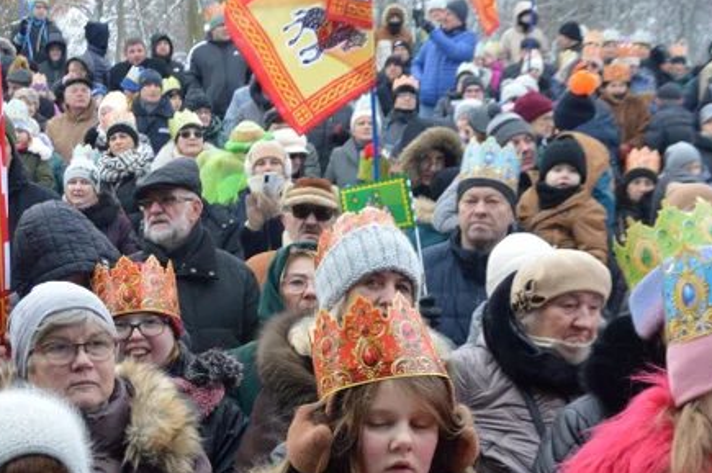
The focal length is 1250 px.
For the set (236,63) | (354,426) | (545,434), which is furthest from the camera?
(236,63)

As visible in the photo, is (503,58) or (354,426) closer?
(354,426)

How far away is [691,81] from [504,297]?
1352 centimetres

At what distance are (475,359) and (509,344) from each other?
0.50 ft

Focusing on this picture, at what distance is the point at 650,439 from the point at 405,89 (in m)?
11.7

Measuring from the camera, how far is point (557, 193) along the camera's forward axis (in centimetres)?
758

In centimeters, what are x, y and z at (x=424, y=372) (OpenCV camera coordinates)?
(15, 31, 281)

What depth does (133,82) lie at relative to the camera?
16.9 metres

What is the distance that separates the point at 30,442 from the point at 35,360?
3.60ft

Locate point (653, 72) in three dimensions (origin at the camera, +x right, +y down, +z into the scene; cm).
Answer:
(425, -230, 1844)

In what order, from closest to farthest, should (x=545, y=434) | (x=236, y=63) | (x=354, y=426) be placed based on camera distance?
1. (x=354, y=426)
2. (x=545, y=434)
3. (x=236, y=63)

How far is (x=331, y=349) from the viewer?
2879mm

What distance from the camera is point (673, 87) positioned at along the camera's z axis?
52.1ft

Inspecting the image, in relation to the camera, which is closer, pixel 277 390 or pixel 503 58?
pixel 277 390

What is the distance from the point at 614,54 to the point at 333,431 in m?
15.0

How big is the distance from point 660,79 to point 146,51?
7576mm

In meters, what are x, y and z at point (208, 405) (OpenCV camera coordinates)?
(-0.53, 0.61, 4.47)

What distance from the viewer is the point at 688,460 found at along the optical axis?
2.68 m

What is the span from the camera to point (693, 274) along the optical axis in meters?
2.85

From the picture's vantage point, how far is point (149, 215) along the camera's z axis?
20.2 feet

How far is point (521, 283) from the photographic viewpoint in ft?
14.2

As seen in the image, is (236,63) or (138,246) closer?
(138,246)

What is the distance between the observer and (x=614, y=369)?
3520 millimetres
